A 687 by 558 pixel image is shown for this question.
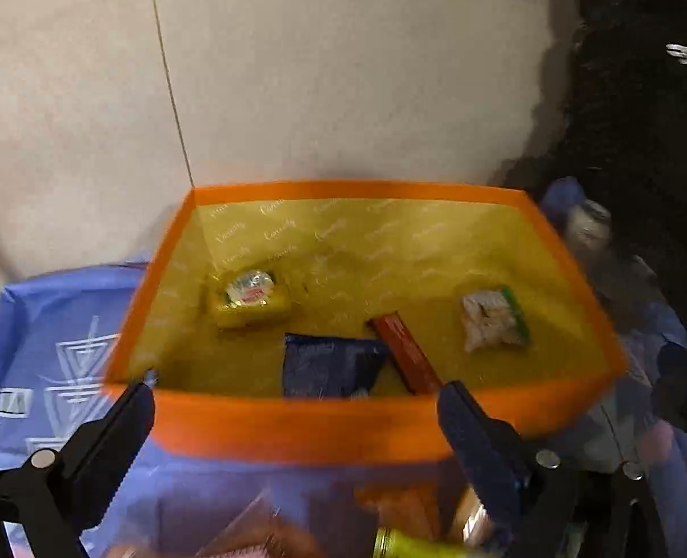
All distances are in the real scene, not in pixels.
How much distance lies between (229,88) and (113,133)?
0.128 meters

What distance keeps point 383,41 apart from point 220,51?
0.167 metres

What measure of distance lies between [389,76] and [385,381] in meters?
0.312

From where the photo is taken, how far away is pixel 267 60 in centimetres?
28.9

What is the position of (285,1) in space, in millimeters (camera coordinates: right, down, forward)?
(-43, -261, 251)

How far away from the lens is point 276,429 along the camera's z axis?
0.589ft

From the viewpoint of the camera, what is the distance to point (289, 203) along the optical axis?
0.325m

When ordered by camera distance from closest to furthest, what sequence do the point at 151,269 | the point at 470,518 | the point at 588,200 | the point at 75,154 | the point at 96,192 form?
1. the point at 470,518
2. the point at 151,269
3. the point at 75,154
4. the point at 96,192
5. the point at 588,200

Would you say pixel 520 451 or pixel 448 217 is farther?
pixel 448 217

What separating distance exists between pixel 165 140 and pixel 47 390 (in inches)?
11.65

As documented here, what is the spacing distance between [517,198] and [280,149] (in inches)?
10.11

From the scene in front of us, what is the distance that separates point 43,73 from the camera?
0.199 m

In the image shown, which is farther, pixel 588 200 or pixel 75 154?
pixel 588 200

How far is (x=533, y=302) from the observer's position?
30.3cm

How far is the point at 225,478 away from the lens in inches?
8.96

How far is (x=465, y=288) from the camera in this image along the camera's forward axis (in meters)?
0.381

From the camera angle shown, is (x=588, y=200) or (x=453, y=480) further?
(x=588, y=200)

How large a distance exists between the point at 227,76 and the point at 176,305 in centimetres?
22.3

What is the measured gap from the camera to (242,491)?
0.222 meters

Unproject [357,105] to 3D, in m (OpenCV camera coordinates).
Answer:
(0.020, -0.190, 0.352)

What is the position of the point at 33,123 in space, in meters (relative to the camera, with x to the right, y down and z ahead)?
(-0.307, -0.166, 0.225)

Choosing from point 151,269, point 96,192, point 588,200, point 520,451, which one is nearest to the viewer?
point 520,451

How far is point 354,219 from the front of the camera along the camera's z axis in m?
0.343
